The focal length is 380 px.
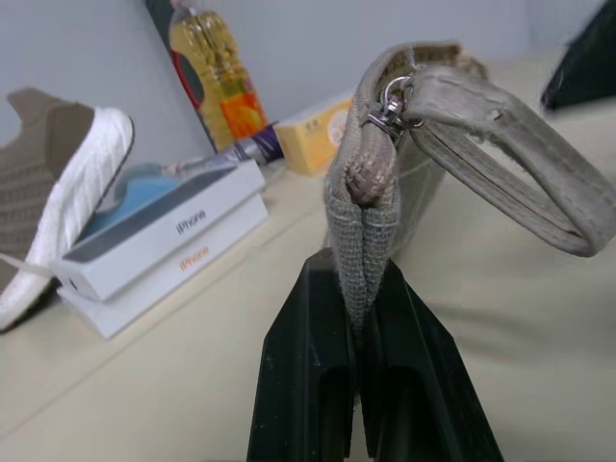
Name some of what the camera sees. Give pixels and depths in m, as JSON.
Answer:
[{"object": "loop strap", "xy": [526, 163], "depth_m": 0.065}]

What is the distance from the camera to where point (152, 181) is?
1.357 feet

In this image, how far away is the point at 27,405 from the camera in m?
0.243

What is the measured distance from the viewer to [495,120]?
0.207 ft

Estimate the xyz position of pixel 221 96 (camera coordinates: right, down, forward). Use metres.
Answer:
(-0.129, -0.207, 0.574)

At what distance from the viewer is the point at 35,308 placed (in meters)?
0.389

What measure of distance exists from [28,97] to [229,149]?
227 mm

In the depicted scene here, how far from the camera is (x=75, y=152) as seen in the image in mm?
368

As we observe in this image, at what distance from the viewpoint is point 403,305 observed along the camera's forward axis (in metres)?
0.066

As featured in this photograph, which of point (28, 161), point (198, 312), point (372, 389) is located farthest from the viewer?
point (28, 161)

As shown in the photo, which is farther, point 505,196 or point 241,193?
point 241,193

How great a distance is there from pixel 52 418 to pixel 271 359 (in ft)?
0.762

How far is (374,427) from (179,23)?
62.9cm

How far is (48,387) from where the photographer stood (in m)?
0.252

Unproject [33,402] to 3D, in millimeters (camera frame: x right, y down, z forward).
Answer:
(-176, 110, 243)

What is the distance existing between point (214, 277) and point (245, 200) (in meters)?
0.085

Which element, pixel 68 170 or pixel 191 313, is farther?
pixel 68 170

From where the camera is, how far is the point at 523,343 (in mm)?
147
